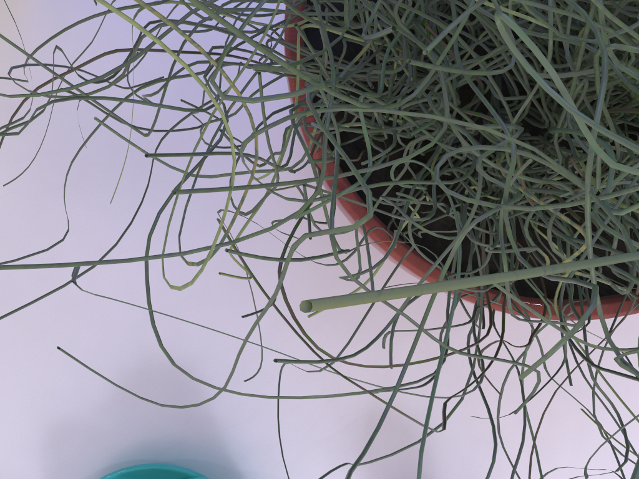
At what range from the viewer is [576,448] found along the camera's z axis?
331 mm

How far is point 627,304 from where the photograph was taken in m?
0.22

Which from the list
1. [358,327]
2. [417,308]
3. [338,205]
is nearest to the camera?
[358,327]

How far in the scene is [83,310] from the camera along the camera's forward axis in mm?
332

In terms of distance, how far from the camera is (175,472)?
31 centimetres

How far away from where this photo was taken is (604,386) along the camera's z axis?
1.09ft

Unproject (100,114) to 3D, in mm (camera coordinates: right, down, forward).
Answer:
(-132, -75, 332)

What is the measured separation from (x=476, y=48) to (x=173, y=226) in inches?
7.7

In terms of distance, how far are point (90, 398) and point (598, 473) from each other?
308 mm

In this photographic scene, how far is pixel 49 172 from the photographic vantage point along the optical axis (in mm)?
331

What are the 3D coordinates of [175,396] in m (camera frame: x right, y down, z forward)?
(-0.09, 0.09, 0.33)

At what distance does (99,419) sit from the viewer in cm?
33

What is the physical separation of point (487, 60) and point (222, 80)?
0.53 ft

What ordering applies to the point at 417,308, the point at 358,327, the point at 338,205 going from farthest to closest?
the point at 417,308 → the point at 338,205 → the point at 358,327

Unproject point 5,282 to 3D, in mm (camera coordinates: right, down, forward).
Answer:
(-188, 26, 332)

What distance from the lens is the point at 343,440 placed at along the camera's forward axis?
33 cm

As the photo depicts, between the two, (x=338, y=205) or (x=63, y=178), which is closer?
(x=338, y=205)

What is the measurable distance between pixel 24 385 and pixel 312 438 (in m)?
0.18

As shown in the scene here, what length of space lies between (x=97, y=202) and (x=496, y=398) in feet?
0.87

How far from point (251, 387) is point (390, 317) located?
0.31 feet

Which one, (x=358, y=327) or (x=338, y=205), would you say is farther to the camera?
(x=338, y=205)

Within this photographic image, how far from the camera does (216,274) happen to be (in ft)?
1.09
